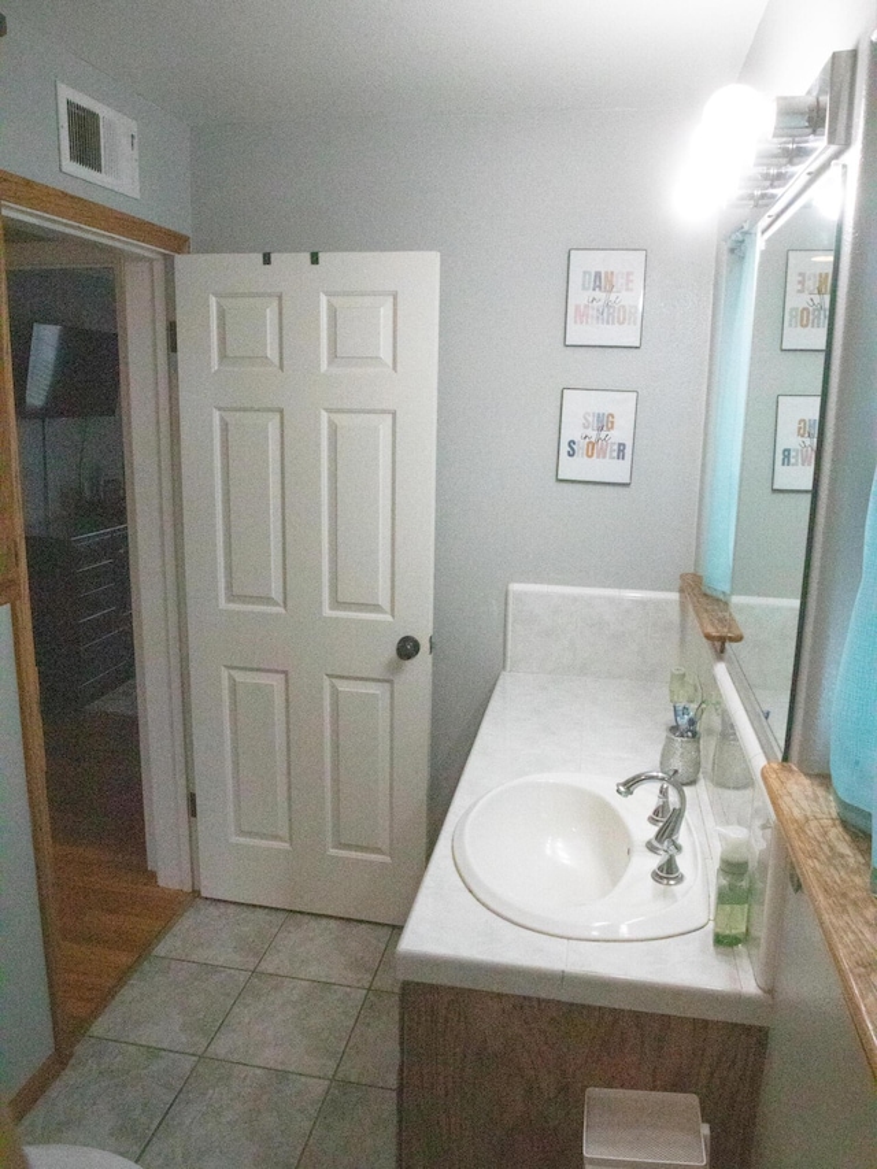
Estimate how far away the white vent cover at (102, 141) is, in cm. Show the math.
Opposite edges: (57, 83), (138, 198)
Physical size ≈ 34.4 cm
Size in the image = √((138 - 57)² + (198 - 83)²) = 141 px
Focal length ≈ 840 px
Distance from the camera = focal length · physical size / size in the image = 840 · 34.4 / 141 = 204.9 cm
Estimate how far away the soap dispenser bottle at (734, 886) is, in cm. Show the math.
Opposite edges: (736, 826), (731, 947)
Physical size ≈ 18.4 cm
Size in the image = √((736 - 731)² + (947 - 826)²) = 121 px
Distance from the camera = focal length · physical size / size in the image = 840 · 18.4 / 121 = 127.7 cm
